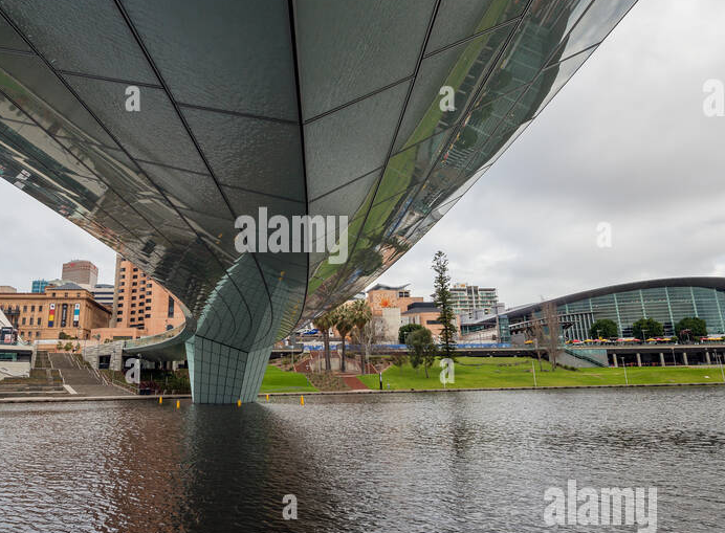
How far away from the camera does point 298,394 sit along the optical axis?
5748cm

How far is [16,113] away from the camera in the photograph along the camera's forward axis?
27.2 ft

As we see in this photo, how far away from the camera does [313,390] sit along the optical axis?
65058 millimetres

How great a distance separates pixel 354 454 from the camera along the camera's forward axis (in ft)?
56.9

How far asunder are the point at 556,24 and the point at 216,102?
15.5 ft

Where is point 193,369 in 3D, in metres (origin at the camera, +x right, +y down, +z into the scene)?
(-13.72, 8.25, 41.35)

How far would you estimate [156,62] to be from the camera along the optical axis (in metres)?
6.54

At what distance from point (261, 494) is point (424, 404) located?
31.7m

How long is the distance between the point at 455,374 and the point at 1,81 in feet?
255

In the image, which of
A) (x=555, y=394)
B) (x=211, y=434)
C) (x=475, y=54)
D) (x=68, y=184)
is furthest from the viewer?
(x=555, y=394)

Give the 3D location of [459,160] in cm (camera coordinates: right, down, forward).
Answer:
(204, -234, 1268)

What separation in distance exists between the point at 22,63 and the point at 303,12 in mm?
4188

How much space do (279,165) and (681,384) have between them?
75596 millimetres

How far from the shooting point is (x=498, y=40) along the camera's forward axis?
25.2 feet

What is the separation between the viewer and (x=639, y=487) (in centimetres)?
1270

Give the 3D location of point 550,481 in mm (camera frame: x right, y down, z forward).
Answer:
(4275, 5092, 13290)

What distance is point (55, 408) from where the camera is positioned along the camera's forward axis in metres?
37.7

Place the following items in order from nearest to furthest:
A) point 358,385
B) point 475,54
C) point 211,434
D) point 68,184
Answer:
point 475,54 → point 68,184 → point 211,434 → point 358,385

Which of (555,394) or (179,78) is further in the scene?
(555,394)

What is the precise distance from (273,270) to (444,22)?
14104mm

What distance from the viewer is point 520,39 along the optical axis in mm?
7905

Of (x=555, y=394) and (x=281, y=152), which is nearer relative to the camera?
(x=281, y=152)

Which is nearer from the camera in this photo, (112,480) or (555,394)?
(112,480)
